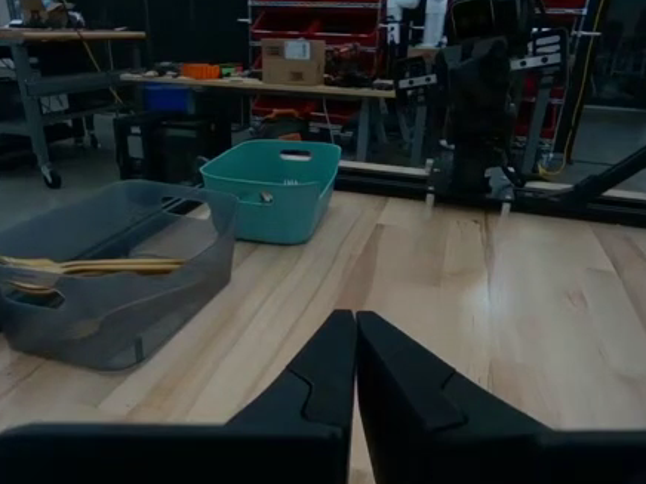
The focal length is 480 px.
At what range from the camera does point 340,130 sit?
3400 millimetres

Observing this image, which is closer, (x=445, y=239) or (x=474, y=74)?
(x=474, y=74)

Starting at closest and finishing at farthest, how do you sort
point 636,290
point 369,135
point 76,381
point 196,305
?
point 76,381, point 196,305, point 636,290, point 369,135

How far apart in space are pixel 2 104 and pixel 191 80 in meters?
1.582

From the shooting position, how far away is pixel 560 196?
0.688 metres

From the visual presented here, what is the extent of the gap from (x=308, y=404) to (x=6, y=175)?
13.874 feet

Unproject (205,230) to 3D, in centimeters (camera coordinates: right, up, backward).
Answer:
(-11.9, 1.2, -48.3)

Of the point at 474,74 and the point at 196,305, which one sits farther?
the point at 474,74

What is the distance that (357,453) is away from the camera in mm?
288

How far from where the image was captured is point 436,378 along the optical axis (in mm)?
72

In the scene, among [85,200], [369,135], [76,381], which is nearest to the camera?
[76,381]

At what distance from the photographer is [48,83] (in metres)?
3.234

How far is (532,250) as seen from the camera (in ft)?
1.885

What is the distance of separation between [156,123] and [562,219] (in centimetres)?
278.7

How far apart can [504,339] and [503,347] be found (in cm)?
1.1

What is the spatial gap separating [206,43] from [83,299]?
3984mm

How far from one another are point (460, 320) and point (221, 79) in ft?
9.549

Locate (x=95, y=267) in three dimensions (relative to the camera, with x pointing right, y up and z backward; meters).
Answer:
(-0.190, -0.021, -0.397)

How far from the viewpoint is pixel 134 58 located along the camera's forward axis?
12.671 ft

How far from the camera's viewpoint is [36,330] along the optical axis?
344 millimetres

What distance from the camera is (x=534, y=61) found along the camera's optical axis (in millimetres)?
497

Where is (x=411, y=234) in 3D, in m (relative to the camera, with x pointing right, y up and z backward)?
(0.110, 0.009, -0.605)

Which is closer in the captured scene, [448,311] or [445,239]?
[448,311]
